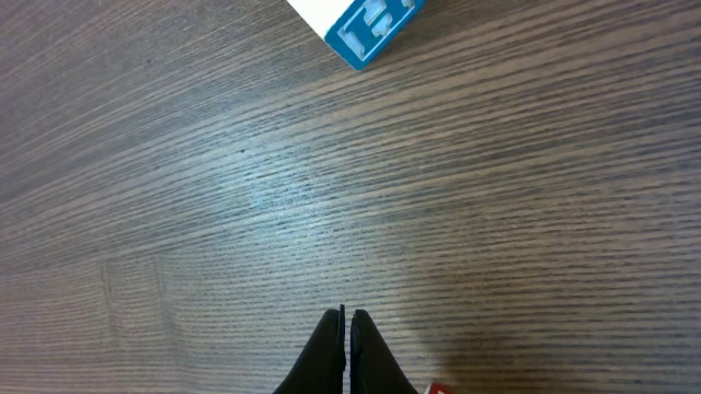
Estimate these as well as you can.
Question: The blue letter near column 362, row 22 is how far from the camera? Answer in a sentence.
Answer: The distance between the camera and the blue letter near column 362, row 22 comes out to 95 mm.

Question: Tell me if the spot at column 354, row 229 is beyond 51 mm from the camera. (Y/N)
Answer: Y.

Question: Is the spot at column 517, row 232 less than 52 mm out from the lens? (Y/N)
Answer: N.

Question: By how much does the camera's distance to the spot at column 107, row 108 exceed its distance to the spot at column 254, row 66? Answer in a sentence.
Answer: Taking the spot at column 254, row 66 as the reference, the spot at column 107, row 108 is farther away by 29 mm.

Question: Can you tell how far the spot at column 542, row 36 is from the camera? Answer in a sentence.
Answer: The spot at column 542, row 36 appears at a camera distance of 98 mm.

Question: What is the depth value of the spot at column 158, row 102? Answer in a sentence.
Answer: Measured from the camera, the spot at column 158, row 102 is 148 mm away.

